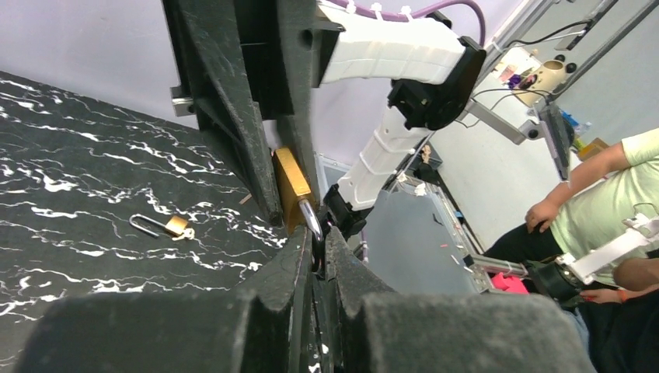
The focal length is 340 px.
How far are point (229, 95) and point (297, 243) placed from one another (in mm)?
72

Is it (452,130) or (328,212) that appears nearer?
(328,212)

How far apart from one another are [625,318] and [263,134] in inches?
48.81

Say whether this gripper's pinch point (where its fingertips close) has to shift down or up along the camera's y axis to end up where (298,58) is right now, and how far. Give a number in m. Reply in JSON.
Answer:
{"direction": "up", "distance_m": 0.078}

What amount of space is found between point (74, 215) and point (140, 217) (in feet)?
0.282

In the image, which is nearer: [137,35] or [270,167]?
[270,167]

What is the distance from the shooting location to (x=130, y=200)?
55.0 cm

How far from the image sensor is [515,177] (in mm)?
2502

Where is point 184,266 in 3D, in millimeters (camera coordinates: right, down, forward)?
(-216, 120, 520)

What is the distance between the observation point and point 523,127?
0.864m

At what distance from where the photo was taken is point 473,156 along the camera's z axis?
285.8 centimetres

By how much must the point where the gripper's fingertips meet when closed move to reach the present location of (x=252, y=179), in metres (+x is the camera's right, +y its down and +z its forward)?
(-0.030, -0.022, 0.004)

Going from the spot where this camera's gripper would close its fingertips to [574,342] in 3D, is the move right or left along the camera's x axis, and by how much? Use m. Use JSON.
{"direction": "right", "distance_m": 0.026}

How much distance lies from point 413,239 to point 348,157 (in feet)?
0.942

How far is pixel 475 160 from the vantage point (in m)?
2.830

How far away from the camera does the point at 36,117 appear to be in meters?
0.566

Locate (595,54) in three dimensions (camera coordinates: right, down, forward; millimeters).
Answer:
(1946, -964, 2371)

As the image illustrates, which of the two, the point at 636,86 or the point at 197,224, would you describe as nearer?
the point at 197,224

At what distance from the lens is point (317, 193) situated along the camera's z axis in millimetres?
157

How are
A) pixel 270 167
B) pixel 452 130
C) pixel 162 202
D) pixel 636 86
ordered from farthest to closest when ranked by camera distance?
pixel 452 130
pixel 636 86
pixel 162 202
pixel 270 167

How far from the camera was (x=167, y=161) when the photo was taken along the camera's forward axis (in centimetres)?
64.4

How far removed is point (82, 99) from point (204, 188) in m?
0.294

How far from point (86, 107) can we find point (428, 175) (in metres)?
2.699

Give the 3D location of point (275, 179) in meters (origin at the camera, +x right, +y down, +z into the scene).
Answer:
(-0.022, -0.005, 0.156)

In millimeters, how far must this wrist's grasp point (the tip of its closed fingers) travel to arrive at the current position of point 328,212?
483

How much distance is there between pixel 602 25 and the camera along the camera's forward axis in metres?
2.385

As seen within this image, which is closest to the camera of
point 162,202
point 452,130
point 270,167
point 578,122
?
point 270,167
